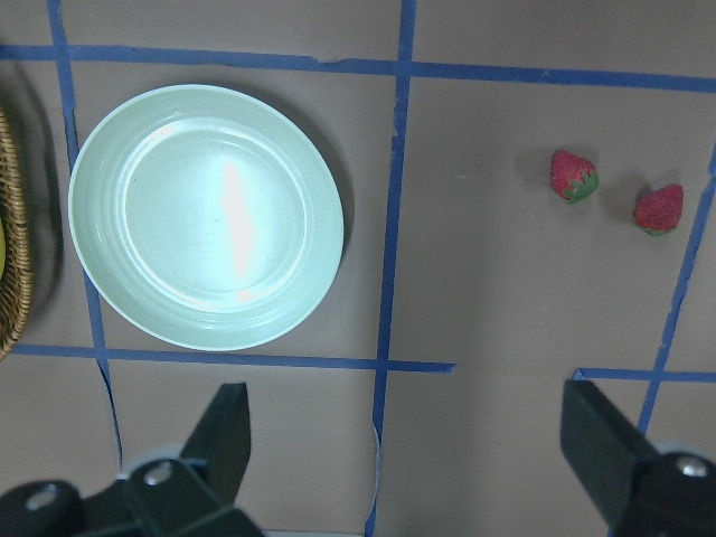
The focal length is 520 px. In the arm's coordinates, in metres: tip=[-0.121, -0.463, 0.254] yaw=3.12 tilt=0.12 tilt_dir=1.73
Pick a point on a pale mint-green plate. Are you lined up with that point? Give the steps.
Pale mint-green plate: pixel (207, 215)
Where the gripper would land: (381, 212)
Offset right in the image: about -0.132 m
Offset up in the image: about 0.001 m
Image right, in the arm's axes = (cos(yaw), sin(yaw)) = (cos(3.12), sin(3.12)) = (-1.000, 0.022)
Image up, in the arm's axes = (-sin(yaw), cos(yaw)) = (-0.022, -1.000)
Move = offset right * image right + offset up * image up = -0.132 * (-1.000, 0.022) + 0.001 * (-0.022, -1.000) = (0.132, -0.004) m
Goal = tip + move = (-0.121, -0.463) + (0.132, -0.004) = (0.011, -0.467) m
Length of the move = sqrt(0.132^2 + (-0.004)^2) = 0.132 m
Lined up (within 0.02 m)? 0.132 >= 0.02, so no
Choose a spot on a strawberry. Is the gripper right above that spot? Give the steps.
Strawberry: pixel (573, 178)
Where the gripper would land: (381, 212)
Offset right in the image: about 0.133 m
Offset up in the image: about 0.028 m
Image right, in the arm's axes = (cos(yaw), sin(yaw)) = (cos(3.12), sin(3.12)) = (-1.000, 0.022)
Image up, in the arm's axes = (-sin(yaw), cos(yaw)) = (-0.022, -1.000)
Move = offset right * image right + offset up * image up = 0.133 * (-1.000, 0.022) + 0.028 * (-0.022, -1.000) = (-0.134, -0.025) m
Goal = tip + move = (-0.121, -0.463) + (-0.134, -0.025) = (-0.255, -0.488) m
Length of the move = sqrt((-0.134)^2 + (-0.025)^2) = 0.136 m
Lined up (within 0.02 m)? 0.136 >= 0.02, so no
